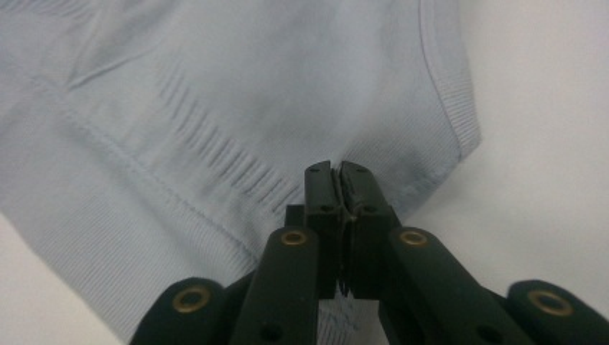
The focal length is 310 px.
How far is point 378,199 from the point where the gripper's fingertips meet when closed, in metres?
0.032

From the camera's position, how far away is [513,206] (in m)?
0.123

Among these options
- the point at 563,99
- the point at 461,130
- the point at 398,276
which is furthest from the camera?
the point at 563,99

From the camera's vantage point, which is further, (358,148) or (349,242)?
(358,148)

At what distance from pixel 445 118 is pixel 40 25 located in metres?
0.245

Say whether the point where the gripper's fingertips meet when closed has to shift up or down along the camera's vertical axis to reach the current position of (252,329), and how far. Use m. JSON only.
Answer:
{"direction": "down", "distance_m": 0.018}

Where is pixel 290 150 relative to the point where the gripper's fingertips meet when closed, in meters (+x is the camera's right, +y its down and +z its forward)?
(-0.015, -0.016, 0.025)

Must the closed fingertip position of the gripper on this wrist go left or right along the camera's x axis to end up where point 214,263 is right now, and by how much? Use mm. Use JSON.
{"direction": "left", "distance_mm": 41}

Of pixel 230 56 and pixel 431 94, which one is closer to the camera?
pixel 431 94

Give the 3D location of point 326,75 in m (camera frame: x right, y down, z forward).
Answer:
(0.011, -0.048, 0.157)

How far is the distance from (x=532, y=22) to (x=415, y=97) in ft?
0.299

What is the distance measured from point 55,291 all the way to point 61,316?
0.011 meters

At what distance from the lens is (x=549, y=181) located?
0.412 feet

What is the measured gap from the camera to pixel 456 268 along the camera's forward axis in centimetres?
6.1

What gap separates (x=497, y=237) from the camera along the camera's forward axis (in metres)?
0.118

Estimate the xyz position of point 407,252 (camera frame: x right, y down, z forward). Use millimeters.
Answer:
(22, 17, 66)

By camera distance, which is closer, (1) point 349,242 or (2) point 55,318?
(1) point 349,242

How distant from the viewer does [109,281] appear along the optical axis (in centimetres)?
11.3

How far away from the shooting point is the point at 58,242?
128 mm

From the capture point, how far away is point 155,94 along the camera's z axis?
0.549 feet

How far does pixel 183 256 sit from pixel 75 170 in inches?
3.25

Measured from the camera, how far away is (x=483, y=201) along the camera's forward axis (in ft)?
0.408

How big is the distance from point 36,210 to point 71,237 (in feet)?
0.095

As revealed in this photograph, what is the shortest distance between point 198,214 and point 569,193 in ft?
0.487

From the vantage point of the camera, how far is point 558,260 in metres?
0.113

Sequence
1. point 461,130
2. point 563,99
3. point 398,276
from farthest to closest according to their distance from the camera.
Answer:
point 563,99 > point 461,130 > point 398,276

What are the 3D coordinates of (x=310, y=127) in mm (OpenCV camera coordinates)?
(3, -20, 141)
